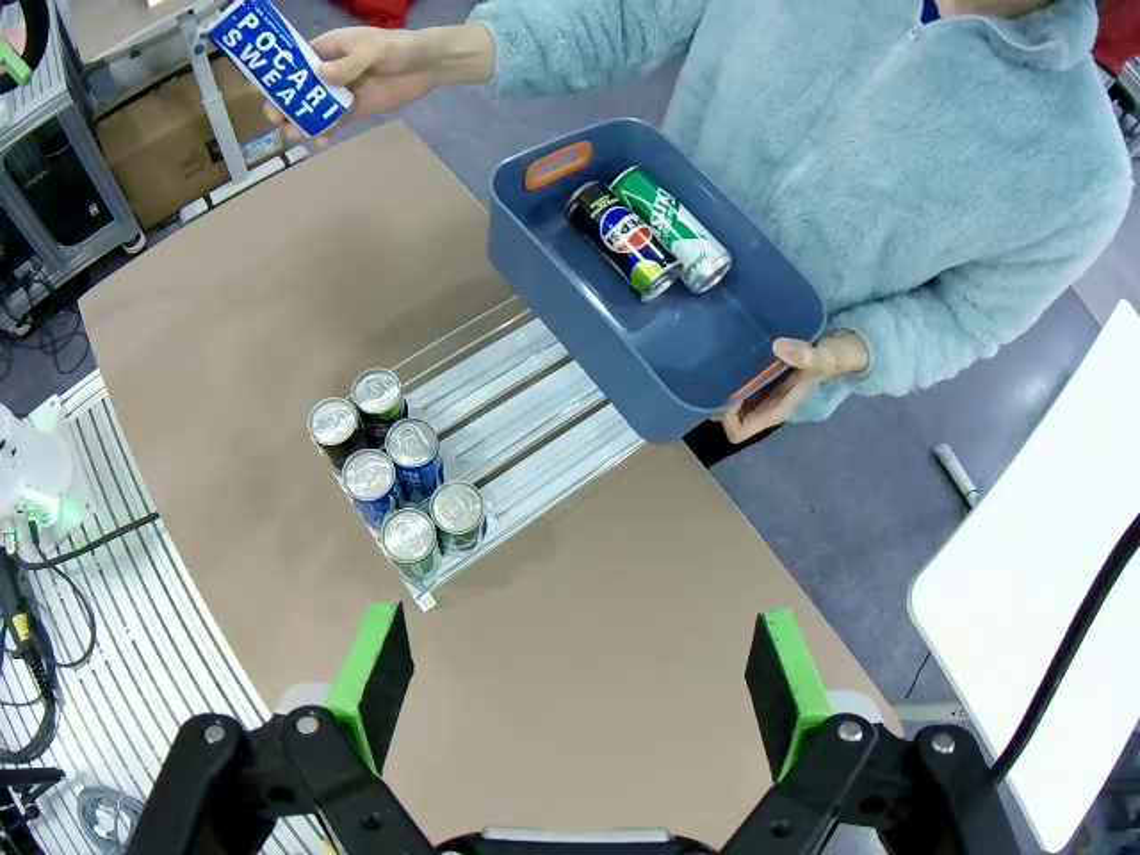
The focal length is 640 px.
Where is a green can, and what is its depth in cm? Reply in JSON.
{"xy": [706, 262], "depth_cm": 56.1}
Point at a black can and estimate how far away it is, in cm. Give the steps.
Position in the image: (611, 227)
Opposite edges: (603, 256), (641, 221)
Size in pixels = √((641 − 603)² + (256 − 221)²) = 52 px
Real size ≈ 4.8 cm
Distance from the camera = focal length × real size / size in pixels = 640 × 4.8 / 52 = 59.1 cm
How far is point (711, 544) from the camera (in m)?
0.764
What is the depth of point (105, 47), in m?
1.030
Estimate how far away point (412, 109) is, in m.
2.060
